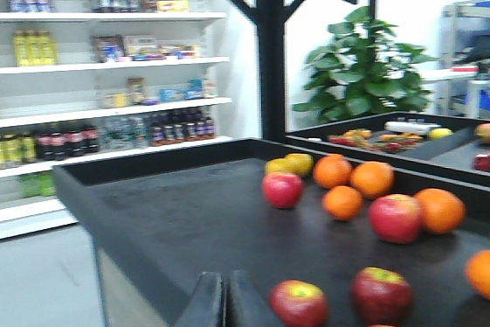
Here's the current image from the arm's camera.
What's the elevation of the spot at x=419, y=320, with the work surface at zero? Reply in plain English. It's 0.0 cm up.
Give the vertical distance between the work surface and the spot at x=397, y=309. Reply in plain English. It's 4.9 cm up.
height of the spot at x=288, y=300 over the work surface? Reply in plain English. Its height is 7.7 cm.
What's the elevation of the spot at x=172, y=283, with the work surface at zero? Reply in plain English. Its height is 7.2 cm.
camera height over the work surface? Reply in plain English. The camera is at 37.1 cm.
